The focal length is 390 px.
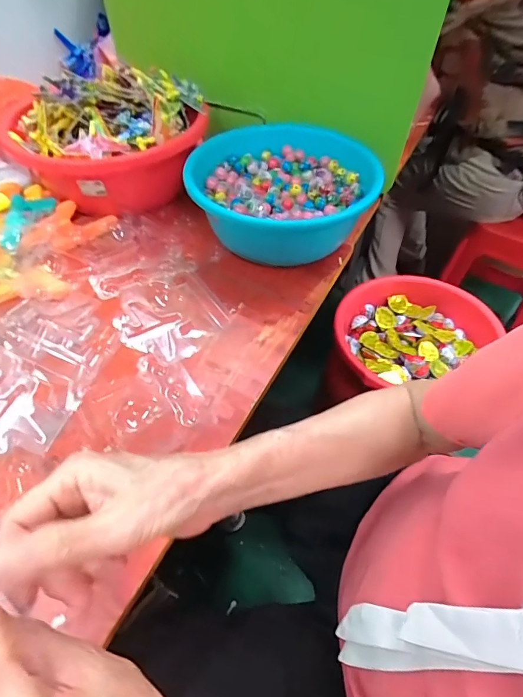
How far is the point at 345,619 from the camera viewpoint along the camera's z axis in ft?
1.151

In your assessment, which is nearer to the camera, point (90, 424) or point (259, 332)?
point (90, 424)

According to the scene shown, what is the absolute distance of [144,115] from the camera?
0.636 meters

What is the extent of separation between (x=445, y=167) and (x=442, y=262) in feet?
2.165

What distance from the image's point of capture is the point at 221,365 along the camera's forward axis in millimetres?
490

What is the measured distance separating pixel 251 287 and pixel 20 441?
1.124 feet

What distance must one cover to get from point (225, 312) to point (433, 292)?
20.72 inches

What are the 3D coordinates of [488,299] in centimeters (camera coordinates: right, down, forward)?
(87.2, -18.6, 151.2)

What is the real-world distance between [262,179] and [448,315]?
0.510 m

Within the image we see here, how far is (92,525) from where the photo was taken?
202mm

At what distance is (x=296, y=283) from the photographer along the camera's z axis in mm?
576

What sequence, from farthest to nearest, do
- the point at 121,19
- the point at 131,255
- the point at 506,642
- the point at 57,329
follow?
the point at 121,19
the point at 131,255
the point at 57,329
the point at 506,642

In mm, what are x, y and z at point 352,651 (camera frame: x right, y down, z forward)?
(80, 267, 331)

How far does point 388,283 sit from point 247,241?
443 millimetres

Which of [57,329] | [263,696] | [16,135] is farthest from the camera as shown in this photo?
[16,135]

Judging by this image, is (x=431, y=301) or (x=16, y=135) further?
(x=431, y=301)

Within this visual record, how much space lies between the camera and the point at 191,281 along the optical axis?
21.87 inches

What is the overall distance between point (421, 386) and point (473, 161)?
0.878m

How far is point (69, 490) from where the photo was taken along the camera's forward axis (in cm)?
22.4

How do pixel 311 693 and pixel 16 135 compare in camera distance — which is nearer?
pixel 311 693

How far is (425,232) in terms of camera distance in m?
1.421

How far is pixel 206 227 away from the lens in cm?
63.9

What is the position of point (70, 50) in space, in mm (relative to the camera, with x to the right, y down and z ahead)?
(-505, -786, 1103)
